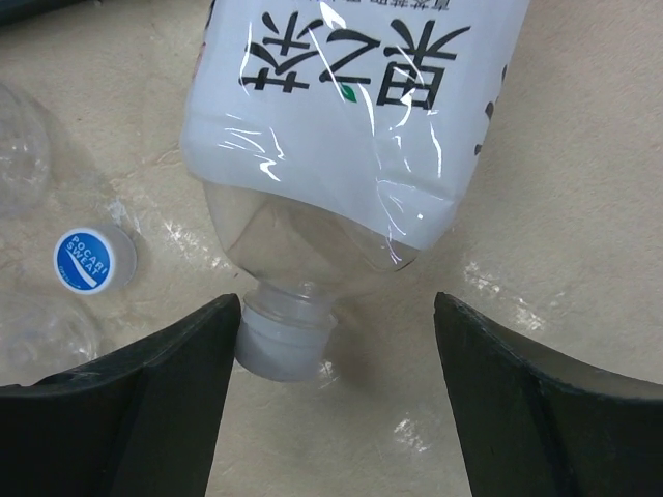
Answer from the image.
Query: Which of the cap seen at (93, 258) or the labelled bottle seen at (339, 116) could a straight wire from the camera reach only using the longer length?
Result: The cap
Query: Spin the picture a full turn in its own plane. Which side of the cap seen at (93, 258) is the labelled bottle seen at (339, 116) on then, right or left?
Result: Right
Query: Suppose the photo is turned upside down. Does the cap seen at (93, 258) end up nearer the top than the labelled bottle seen at (339, 116)?
Result: Yes
Query: If this image had been mistakenly mirrored left-to-right, on which side of the cap seen at (93, 258) would the labelled bottle seen at (339, 116) appear, left or right?
Result: Left
Query: Dragging both straight at the camera, does the labelled bottle seen at (339, 116) reach it before the cap seen at (93, 258)?
Result: Yes
